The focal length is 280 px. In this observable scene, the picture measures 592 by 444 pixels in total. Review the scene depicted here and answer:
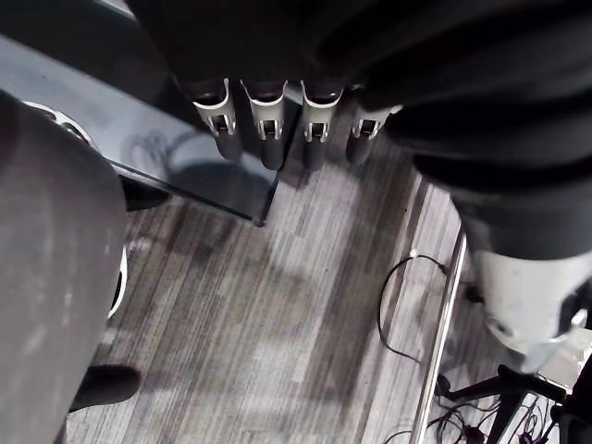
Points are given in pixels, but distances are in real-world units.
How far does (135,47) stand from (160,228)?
1.004 ft

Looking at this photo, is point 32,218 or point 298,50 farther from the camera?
point 32,218

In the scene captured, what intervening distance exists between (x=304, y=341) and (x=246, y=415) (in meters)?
0.205

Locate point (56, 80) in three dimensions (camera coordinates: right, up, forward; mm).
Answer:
(-326, 195, 367)

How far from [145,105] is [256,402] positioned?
0.638 meters

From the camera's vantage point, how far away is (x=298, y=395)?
693 mm

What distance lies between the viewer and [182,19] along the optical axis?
65 millimetres

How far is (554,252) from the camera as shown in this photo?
0.266ft

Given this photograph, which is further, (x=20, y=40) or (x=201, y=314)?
(x=201, y=314)

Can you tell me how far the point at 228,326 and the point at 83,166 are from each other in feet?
1.826

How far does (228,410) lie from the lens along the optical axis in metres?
0.621

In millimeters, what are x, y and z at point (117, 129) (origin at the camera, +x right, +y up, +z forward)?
(-265, 141, 399)

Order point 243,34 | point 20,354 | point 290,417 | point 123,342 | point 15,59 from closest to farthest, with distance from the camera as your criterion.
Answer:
point 243,34 → point 20,354 → point 15,59 → point 123,342 → point 290,417

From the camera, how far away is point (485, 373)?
1.005 metres

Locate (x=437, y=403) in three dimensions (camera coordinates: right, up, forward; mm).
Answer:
(427, -558, 901)

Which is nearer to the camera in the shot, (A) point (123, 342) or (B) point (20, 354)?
(B) point (20, 354)

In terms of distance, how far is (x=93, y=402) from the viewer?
0.508 meters

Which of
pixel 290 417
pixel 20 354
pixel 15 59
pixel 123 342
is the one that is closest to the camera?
pixel 20 354

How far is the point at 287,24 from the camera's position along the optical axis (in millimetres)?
62

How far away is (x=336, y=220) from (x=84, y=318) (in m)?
0.634

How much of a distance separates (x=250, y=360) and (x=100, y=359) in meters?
0.288

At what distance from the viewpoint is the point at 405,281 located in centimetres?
82.7

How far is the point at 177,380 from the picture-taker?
0.576 m
